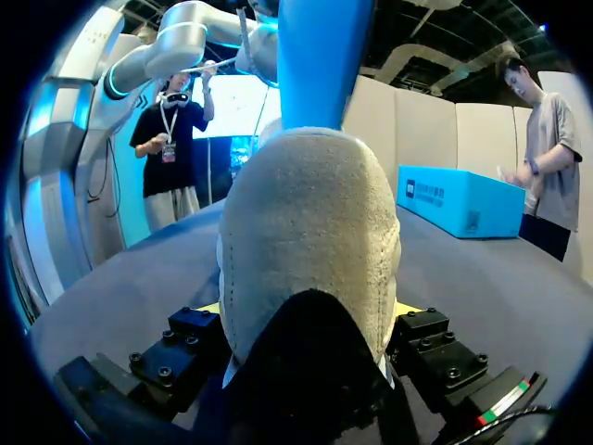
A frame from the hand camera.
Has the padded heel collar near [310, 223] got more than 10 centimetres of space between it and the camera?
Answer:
no
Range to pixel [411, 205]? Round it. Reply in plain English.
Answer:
From where the picture was taken, pixel [411, 205] is about 54 centimetres away.
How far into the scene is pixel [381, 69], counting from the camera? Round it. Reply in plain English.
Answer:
From the viewpoint of this photo, pixel [381, 69] is 353 centimetres away.
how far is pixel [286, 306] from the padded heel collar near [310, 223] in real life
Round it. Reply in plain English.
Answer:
The distance from the padded heel collar near [310, 223] to pixel [286, 306] is 3 centimetres.
